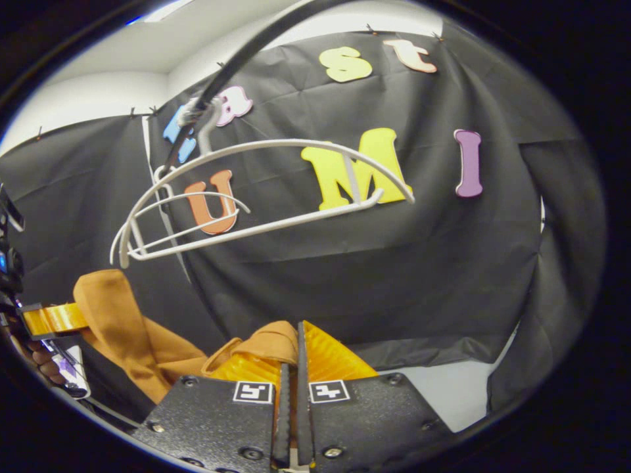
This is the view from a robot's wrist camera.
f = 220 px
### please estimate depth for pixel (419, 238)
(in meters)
Around 0.732 m.

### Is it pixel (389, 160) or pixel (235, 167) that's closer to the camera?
That would be pixel (389, 160).

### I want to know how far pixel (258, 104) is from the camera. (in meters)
That's 0.702 m.

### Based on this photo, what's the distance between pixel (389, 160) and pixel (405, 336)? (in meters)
~0.945 m

